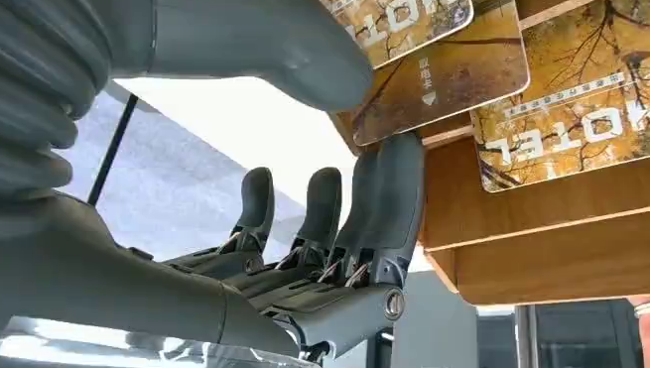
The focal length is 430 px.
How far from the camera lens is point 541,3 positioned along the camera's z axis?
11.4 cm

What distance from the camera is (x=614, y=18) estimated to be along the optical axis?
0.112 meters

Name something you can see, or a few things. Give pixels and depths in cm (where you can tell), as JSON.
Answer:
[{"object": "box", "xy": [585, 240]}, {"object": "others", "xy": [585, 91], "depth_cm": 11.5}]

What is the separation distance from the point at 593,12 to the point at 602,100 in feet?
0.083

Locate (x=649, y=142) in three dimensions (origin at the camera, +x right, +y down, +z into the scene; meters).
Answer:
(0.085, -0.011, 0.105)

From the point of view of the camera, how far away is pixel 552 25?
121 mm

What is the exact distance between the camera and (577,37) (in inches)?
4.63

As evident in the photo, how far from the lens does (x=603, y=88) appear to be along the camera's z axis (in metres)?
0.113

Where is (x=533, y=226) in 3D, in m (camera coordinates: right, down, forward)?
(0.082, 0.017, 0.161)

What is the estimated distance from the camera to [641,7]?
0.108 m

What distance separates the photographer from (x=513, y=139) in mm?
126

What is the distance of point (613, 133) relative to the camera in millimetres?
111
